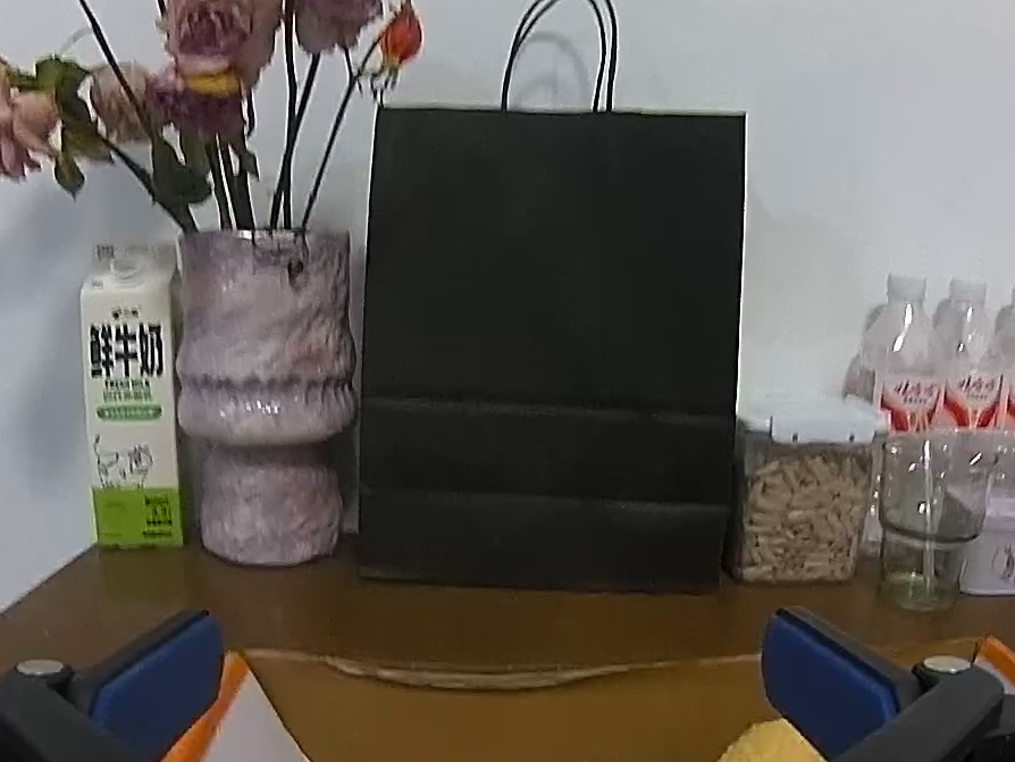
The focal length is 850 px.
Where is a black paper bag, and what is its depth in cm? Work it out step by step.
Position in the image: (554, 262)
Edge pixels: (542, 586), (558, 112)
Size in pixels = sqrt((558 - 542)**2 + (586 - 112)**2) = 474 px
Physical size ~ 32.8 cm
Distance = focal length * physical size / size in pixels = 850 * 32.8 / 474 = 58.8 cm
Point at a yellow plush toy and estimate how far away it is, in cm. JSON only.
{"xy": [769, 755], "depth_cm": 29.3}
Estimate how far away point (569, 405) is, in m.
0.58
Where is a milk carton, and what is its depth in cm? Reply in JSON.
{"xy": [125, 304], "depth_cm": 59.9}
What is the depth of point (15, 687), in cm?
8.5
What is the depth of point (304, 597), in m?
0.57
